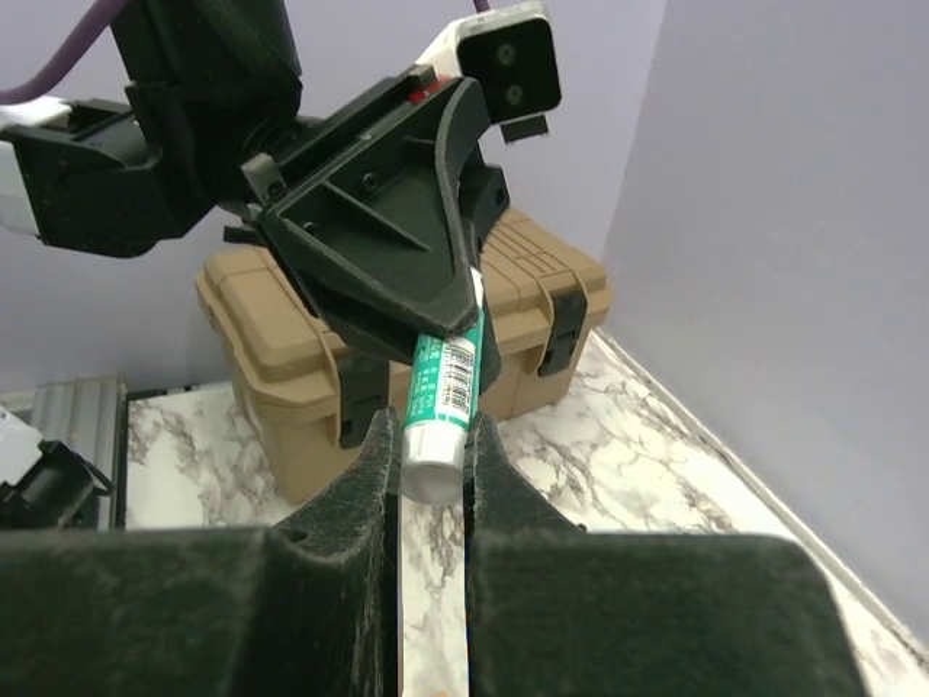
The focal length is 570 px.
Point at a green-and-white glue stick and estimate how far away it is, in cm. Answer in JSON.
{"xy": [446, 366], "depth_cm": 15.2}
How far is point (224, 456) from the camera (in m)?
0.668
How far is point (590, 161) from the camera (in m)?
0.858
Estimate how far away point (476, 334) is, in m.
0.165
